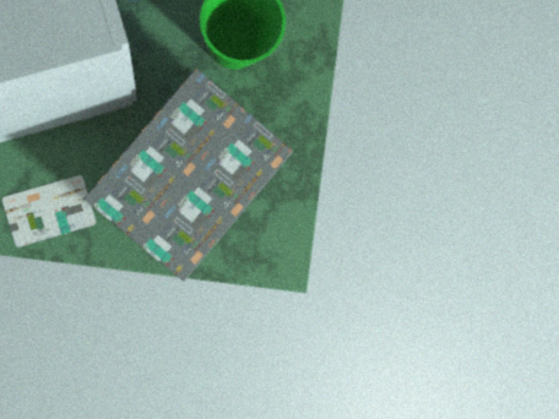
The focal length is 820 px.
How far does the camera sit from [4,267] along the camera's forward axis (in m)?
1.727

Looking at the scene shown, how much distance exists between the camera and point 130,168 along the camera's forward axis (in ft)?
2.508

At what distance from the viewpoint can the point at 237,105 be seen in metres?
0.780

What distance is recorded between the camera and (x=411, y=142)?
186.6 cm

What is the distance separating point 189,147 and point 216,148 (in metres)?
0.026

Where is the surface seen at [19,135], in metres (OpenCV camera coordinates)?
(-0.268, -0.077, 0.831)

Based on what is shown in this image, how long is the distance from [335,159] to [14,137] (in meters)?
1.079

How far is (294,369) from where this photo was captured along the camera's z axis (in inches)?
71.53

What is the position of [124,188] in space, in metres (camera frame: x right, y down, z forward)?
(-0.146, -0.020, 0.763)

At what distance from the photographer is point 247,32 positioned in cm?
87.6

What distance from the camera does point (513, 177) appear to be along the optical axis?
6.233ft

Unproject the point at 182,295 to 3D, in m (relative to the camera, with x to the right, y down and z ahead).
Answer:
(-0.213, 0.189, 1.783)

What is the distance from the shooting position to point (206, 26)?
81.9 cm

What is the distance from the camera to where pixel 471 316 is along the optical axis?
1.879 metres

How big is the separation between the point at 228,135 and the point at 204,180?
1.94 inches
